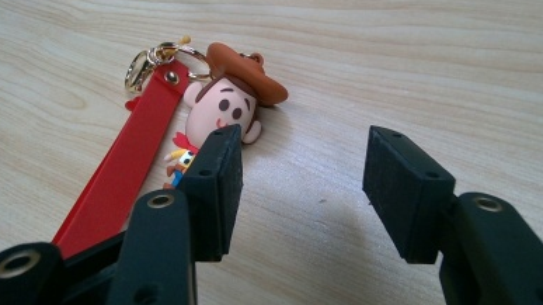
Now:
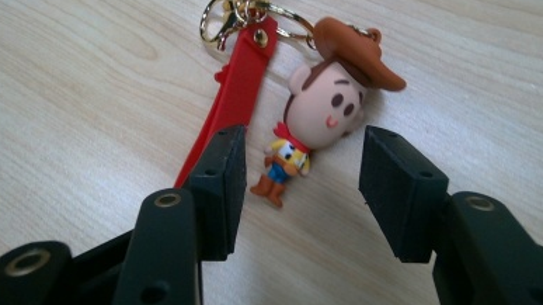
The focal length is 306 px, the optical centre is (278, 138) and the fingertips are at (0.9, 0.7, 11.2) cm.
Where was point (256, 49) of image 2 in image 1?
[167, 86]
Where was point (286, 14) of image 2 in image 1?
[187, 51]
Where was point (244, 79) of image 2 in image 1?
[155, 108]
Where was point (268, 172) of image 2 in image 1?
[171, 180]
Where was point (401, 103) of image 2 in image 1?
[299, 117]
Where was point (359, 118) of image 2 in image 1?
[257, 129]
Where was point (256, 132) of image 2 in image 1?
[164, 153]
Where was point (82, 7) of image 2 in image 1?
[25, 77]
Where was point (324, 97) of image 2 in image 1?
[213, 104]
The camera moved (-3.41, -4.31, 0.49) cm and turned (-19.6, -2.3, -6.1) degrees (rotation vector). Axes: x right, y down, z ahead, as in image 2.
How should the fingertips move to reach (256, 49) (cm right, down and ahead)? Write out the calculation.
Same point in image 1: (167, 86)
Lens distortion: small
With the camera's turn undone = (167, 86) rotated by (19.6, 2.3, 6.1) degrees = (180, -45)
Parallax in y = -45 - 49 = -94 px
Pixels from centre = -45 - 138 = -183 px
Depth = (focal length * move down - pixels from centre * move ahead) / parallax = (306 * (-4.31) - (-183) * 0.49) / (-94) = (-1318.86 - (-89.67)) / (-94) = -1229.19 / (-94) = 13.1 cm
Right of the camera = (x - centre x) * depth / focal length = (256 - 278) * 13.1 / 306 = -0.9 cm
Down from the camera = (y - centre y) * depth / focal length = (49 - 138) * 13.1 / 306 = -3.8 cm
From the fingertips = (right, down, depth) - fingertips = (-0.9, -3.8, 13.1) - (0.9, 0.7, 11.2) = (-1.8, -4.5, 1.9) cm
Is that point where the fingertips would close? no
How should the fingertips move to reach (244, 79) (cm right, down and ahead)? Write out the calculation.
Same point in image 1: (155, 108)
Lens distortion: small
With the camera's turn undone = (155, 108) rotated by (19.6, 2.3, 6.1) degrees = (167, -19)
Parallax in y = -19 - 79 = -98 px
Pixels from centre = -19 - 138 = -157 px
Depth = (focal length * move down - pixels from centre * move ahead) / parallax = (306 * (-4.31) - (-157) * 0.49) / (-98) = (-1318.86 - (-76.93)) / (-98) = -1241.93 / (-98) = 12.7 cm
Right of the camera = (x - centre x) * depth / focal length = (244 - 278) * 12.7 / 306 = -1.4 cm
Down from the camera = (y - centre y) * depth / focal length = (79 - 138) * 12.7 / 306 = -2.4 cm
From the fingertips = (right, down, depth) - fingertips = (-1.4, -2.4, 12.7) - (0.9, 0.7, 11.2) = (-2.3, -3.1, 1.5) cm
Is that point where the fingertips would close? no
